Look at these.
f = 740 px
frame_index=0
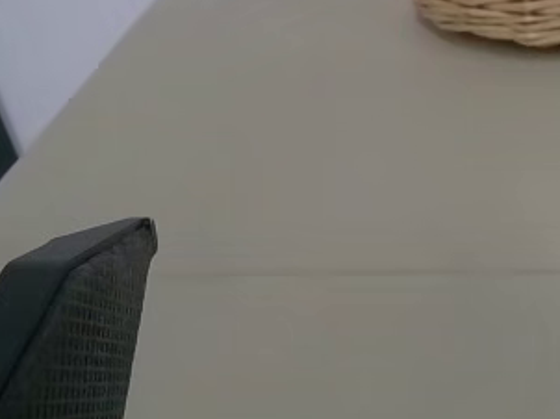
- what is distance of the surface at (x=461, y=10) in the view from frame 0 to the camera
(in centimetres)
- Looks like 44.7cm.
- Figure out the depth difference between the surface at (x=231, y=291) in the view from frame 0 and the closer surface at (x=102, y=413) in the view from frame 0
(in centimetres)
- by 21.4cm
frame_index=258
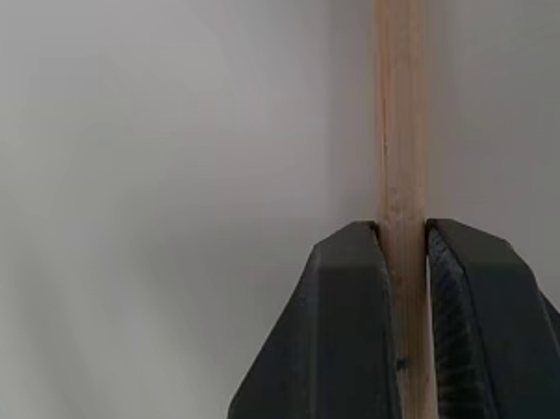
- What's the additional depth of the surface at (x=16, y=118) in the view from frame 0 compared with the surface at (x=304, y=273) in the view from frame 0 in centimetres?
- By about 76.0cm.
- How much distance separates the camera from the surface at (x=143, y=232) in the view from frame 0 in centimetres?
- 10.1cm from the camera.
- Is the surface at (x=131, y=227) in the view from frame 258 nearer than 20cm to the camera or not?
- yes
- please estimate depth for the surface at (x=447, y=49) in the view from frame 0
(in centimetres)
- The camera is 46.4cm from the surface at (x=447, y=49) in the view from frame 0.
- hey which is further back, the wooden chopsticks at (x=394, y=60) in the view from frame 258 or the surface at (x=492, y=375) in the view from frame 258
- The wooden chopsticks at (x=394, y=60) in the view from frame 258 is more distant.
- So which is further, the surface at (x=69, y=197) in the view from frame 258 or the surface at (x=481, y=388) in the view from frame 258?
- The surface at (x=69, y=197) in the view from frame 258 sits farther back.
